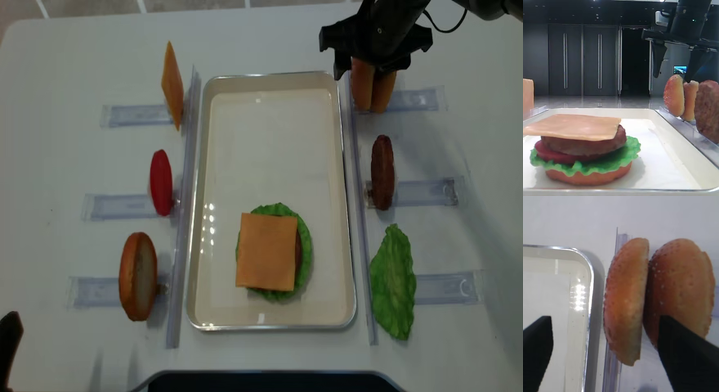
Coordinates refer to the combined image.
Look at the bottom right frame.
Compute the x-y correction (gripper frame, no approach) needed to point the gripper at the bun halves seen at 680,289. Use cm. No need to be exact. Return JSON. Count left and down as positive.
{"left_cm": -5, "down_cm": -2}
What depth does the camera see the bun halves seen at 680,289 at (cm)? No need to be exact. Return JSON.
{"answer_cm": 12}
